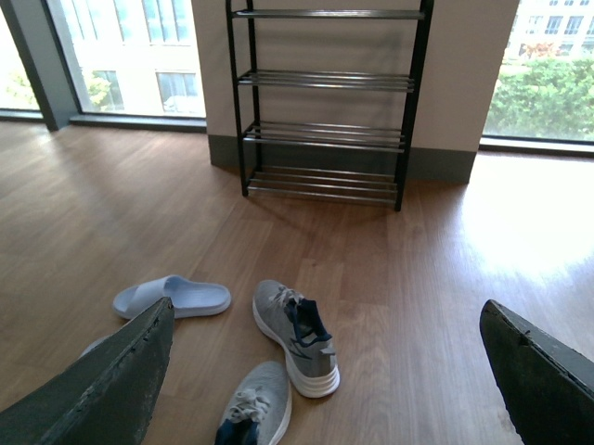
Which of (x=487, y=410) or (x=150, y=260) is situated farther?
(x=150, y=260)

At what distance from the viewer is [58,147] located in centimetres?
157.3

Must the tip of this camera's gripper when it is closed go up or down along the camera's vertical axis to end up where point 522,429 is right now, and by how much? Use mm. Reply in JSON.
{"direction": "down", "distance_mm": 23}

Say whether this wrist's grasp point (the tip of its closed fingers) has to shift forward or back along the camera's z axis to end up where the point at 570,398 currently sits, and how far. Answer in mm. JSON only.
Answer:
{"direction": "back", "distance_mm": 30}

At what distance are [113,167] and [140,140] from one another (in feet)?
0.987

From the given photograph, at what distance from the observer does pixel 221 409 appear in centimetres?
61.2

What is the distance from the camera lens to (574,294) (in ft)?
2.738

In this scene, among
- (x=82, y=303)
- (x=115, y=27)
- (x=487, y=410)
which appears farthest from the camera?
(x=115, y=27)

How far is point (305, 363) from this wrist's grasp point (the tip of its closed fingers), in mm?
527

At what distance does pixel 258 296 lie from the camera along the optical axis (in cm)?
71.5

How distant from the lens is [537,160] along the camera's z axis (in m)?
1.477

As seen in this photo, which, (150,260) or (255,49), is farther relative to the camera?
(255,49)

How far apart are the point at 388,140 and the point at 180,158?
0.810 meters

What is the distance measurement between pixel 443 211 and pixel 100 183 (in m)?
1.157

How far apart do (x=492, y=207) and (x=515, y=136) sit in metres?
0.695

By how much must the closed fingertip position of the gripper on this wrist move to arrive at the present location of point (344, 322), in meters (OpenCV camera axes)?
(0.091, 0.175, 0.663)

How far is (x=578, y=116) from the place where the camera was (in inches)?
62.03

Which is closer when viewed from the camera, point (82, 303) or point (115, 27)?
point (82, 303)

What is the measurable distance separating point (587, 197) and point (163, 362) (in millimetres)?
1514

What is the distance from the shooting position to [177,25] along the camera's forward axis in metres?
1.719

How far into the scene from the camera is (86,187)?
1.258m

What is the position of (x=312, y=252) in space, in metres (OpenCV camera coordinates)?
(0.039, 0.067, 0.957)

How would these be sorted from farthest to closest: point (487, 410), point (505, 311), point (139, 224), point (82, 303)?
point (139, 224) > point (82, 303) > point (487, 410) > point (505, 311)

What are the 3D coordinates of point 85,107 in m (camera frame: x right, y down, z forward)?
(-1.112, -0.630, 1.927)

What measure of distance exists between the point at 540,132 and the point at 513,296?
1.159 m

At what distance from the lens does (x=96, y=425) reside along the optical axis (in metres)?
0.067

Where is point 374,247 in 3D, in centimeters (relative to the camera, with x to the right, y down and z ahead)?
(20.5, 5.4, 98.0)
